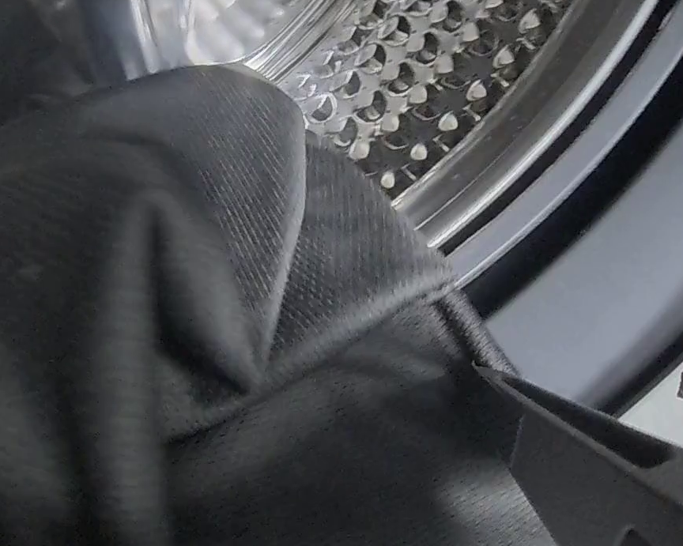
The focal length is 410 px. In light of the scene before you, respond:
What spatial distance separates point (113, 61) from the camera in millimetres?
217

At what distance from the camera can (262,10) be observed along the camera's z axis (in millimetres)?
255

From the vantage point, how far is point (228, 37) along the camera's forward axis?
26.0 centimetres

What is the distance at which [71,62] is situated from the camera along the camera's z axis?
20.7 centimetres
